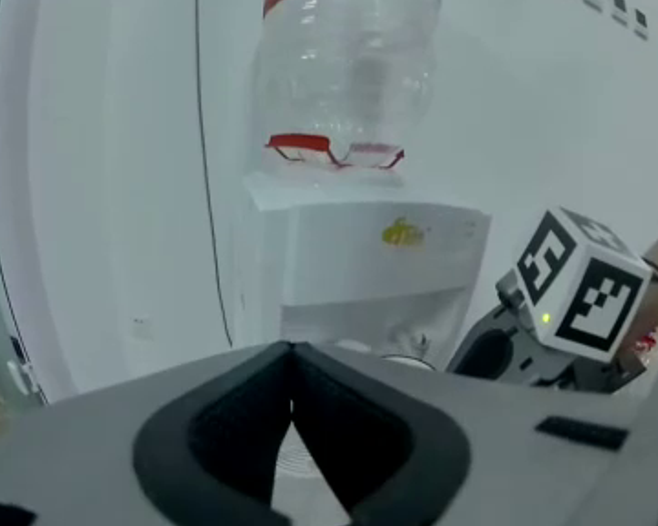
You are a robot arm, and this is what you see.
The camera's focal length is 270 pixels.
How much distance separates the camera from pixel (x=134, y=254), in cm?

58.9cm from the camera.

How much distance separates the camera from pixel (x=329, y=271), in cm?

26.4cm from the camera.

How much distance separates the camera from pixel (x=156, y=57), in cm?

41.4cm from the camera.

